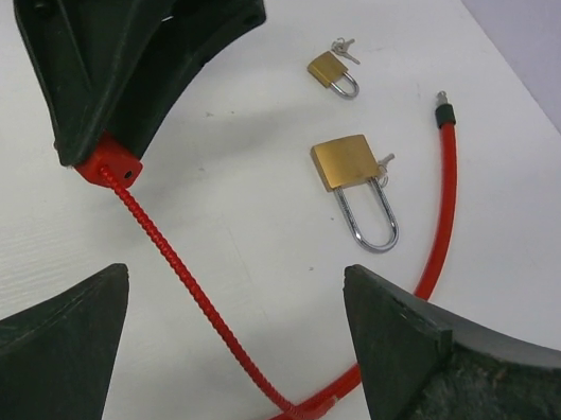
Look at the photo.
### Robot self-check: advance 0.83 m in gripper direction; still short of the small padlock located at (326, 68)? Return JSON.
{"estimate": false}

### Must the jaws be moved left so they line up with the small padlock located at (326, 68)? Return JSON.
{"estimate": false}

